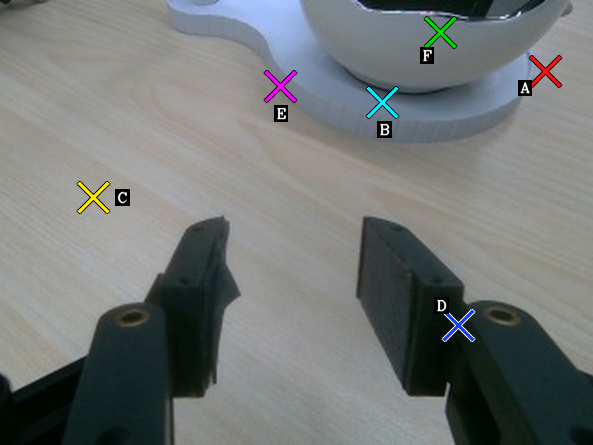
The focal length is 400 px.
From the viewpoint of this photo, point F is eighteen centimetres away.
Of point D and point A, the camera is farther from point A.
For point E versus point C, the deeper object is point E.
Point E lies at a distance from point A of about eighteen centimetres.
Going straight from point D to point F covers fifteen centimetres.
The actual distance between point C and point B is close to sixteen centimetres.
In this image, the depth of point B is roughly twenty-three centimetres.
